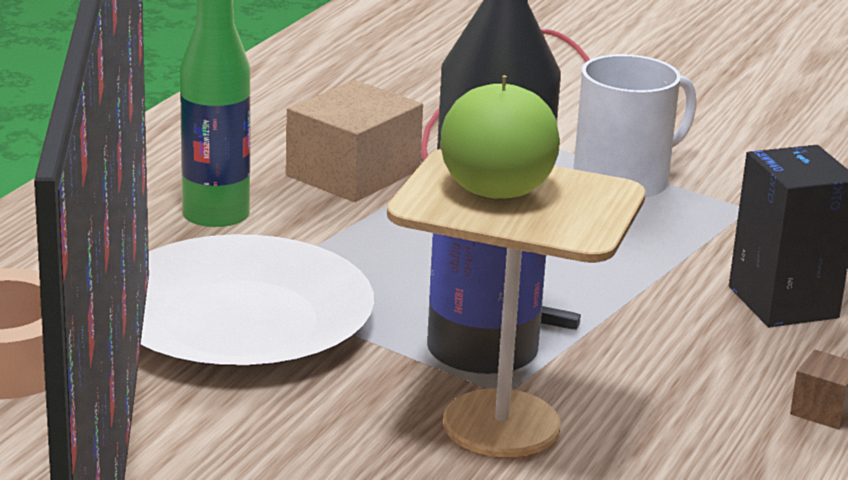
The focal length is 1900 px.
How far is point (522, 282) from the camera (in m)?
1.43
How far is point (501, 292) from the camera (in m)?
1.43
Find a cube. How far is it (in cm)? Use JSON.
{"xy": [822, 390], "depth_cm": 140.1}
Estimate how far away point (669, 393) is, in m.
1.44
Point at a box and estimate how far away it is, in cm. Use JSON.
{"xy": [353, 140], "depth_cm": 168.6}
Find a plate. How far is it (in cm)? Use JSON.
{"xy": [251, 299], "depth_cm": 153.5}
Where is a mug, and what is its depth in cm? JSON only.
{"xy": [631, 119], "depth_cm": 170.7}
